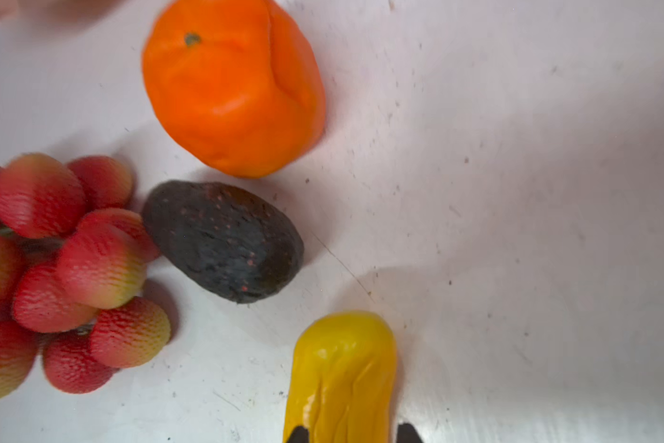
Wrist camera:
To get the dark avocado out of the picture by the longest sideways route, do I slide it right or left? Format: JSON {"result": "right"}
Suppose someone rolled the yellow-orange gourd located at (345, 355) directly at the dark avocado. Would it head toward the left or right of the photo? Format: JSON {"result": "left"}
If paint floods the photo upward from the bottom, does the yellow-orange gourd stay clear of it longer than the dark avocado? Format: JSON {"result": "no"}
